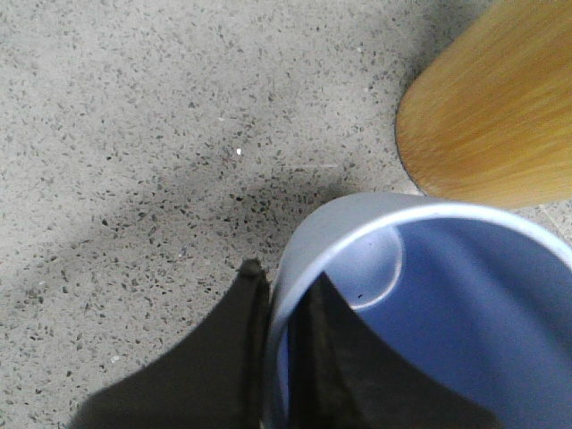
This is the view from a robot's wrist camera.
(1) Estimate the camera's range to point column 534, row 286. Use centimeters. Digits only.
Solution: 11.5
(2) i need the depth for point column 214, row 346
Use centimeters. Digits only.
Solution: 7.6
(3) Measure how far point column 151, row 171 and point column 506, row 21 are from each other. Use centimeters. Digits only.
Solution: 15.2
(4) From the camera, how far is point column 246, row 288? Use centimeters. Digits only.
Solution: 10.1
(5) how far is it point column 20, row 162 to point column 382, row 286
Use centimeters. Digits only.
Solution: 17.1
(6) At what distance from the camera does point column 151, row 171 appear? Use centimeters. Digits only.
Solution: 20.4
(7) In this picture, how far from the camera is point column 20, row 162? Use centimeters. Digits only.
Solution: 19.8
